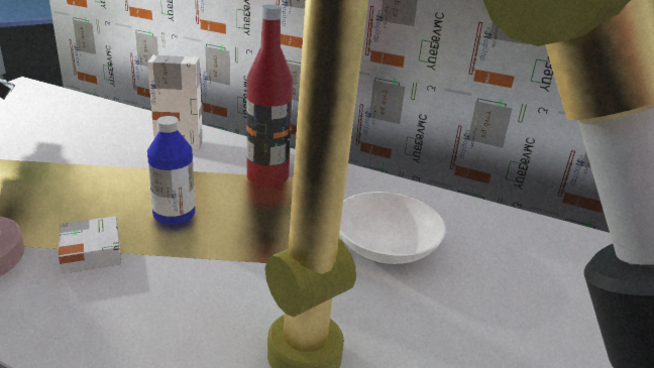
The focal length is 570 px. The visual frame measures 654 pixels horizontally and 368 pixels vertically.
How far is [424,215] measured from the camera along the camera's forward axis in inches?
35.03

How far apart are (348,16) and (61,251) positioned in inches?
20.96

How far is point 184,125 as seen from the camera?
105.1 cm

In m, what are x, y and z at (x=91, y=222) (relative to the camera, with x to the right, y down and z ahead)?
(-0.341, 0.056, 0.809)

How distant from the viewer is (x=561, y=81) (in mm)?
290

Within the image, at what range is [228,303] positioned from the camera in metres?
0.735

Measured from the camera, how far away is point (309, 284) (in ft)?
1.867

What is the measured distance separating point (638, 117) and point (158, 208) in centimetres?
71.2

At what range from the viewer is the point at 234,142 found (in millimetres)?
1120

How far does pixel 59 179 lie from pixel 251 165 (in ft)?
1.092

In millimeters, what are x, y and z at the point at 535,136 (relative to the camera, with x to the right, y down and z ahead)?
(372, -86, 1052)

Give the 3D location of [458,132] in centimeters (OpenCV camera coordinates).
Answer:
(25.0, -9.9, 110.5)

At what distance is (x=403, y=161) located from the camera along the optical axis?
46.51 inches

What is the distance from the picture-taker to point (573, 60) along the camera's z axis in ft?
0.912

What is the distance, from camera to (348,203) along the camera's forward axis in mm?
890
